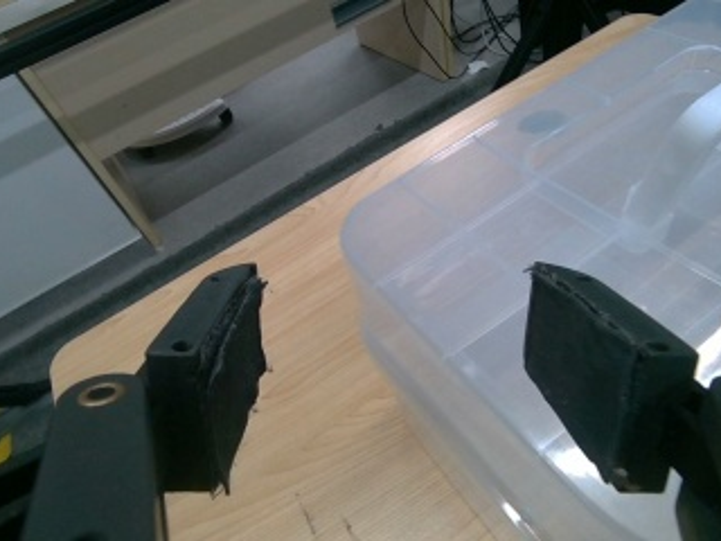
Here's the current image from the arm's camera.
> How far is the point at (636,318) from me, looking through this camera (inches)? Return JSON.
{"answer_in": 3.1}
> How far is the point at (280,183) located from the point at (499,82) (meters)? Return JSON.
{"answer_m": 0.725}
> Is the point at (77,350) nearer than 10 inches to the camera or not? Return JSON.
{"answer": false}
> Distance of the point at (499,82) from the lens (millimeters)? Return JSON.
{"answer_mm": 1450}
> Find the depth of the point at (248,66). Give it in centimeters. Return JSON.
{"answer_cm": 134.9}
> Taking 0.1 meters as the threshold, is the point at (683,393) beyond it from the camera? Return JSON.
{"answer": false}
